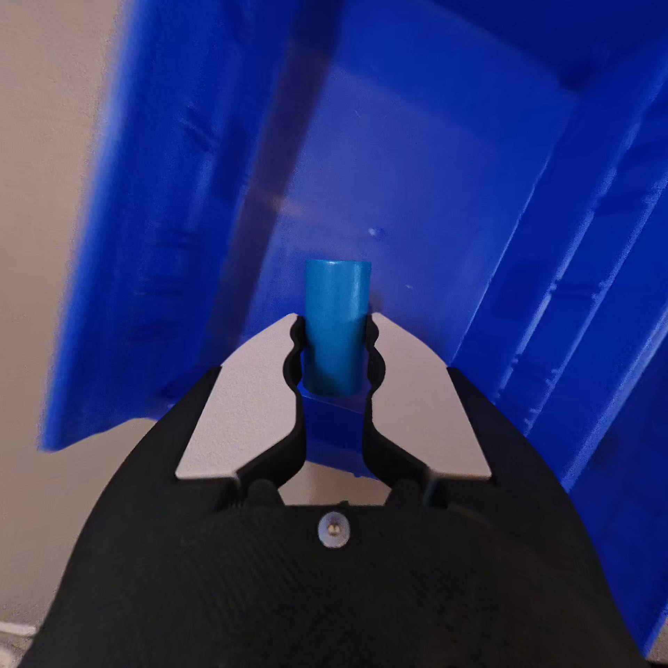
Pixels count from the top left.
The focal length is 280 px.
* **point 377,351 depth estimate:** 10.1 centimetres
* **point 363,111 depth estimate:** 17.6 centimetres
* **the blue bin @ 415,162 depth estimate:** 18.5 centimetres
* **point 638,93 depth estimate:** 14.6 centimetres
* **point 134,213 depth estimate:** 10.2 centimetres
* **point 349,267 depth estimate:** 11.4 centimetres
